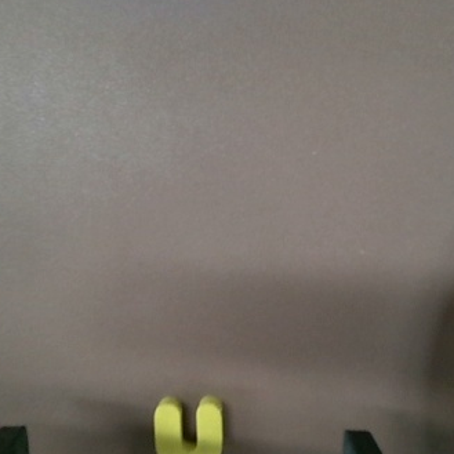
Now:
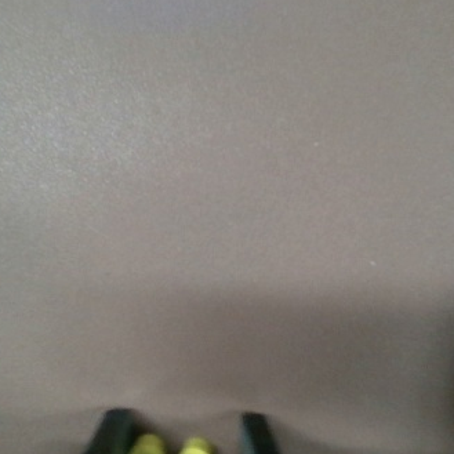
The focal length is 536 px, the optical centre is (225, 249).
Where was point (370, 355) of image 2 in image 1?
[360, 328]
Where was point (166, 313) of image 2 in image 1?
[189, 296]
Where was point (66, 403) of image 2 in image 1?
[107, 372]
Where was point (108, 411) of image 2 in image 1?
[142, 378]
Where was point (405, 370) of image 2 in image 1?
[389, 341]
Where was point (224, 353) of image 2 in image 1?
[238, 329]
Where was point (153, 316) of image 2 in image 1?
[179, 298]
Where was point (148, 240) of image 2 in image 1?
[173, 235]
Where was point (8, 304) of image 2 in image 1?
[57, 290]
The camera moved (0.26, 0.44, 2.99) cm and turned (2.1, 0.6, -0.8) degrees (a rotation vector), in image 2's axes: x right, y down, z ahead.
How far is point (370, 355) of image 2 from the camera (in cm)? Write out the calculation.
In image 1: (360, 328)
Lens distortion: small
Corrected for the turn = (360, 328) rotated by (-2.1, -0.6, 0.8) degrees = (354, 350)
Parallax in x = 354 - 370 = -16 px
Pixels from centre = 354 - 225 = 129 px
Depth = (focal length * move right - pixels from centre * move ahead) / parallax = (536 * 0.26 - 129 * 2.99) / (-16) = (139.36 - 385.71) / (-16) = -246.35 / (-16) = 15.4 cm
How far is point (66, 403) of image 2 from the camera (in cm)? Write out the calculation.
In image 1: (107, 372)
Lens distortion: small
Corrected for the turn = (107, 372) rotated by (-2.1, -0.6, 0.8) degrees = (98, 391)
Parallax in x = 98 - 66 = 32 px
Pixels from centre = 98 - 225 = -127 px
Depth = (focal length * move right - pixels from centre * move ahead) / parallax = (536 * 0.26 - (-127) * 2.99) / 32 = (139.36 - (-379.73)) / 32 = 519.09 / 32 = 16.2 cm
